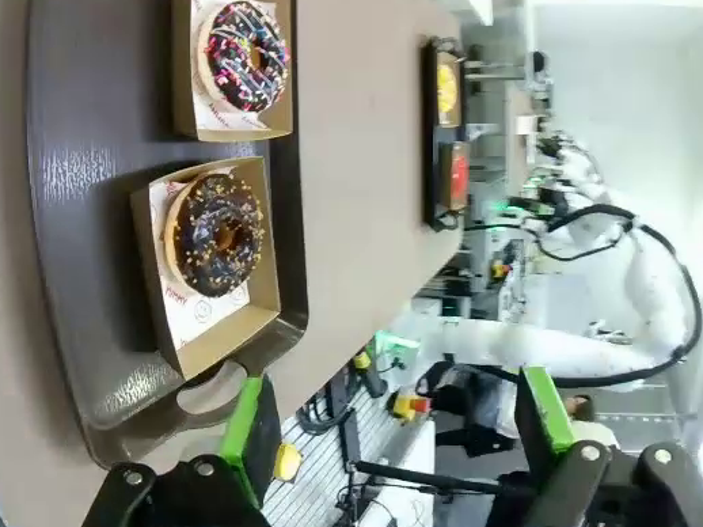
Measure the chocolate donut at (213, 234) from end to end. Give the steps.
Actual span ≈ 9.3 cm
Edges: (213, 174), (213, 296)
Span in pixels = 296 − 174 = 122 px
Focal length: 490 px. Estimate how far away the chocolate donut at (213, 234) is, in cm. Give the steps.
Depth = focal length × actual span ÷ span in pixels = 490 × 9.3 ÷ 122 = 37.4 cm
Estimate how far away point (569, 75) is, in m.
4.23
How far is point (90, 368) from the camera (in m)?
0.28
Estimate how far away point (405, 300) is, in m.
0.87
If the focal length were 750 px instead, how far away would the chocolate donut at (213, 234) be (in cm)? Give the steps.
Depth = focal length × actual span ÷ span in pixels = 750 × 9.3 ÷ 122 = 57.2 cm
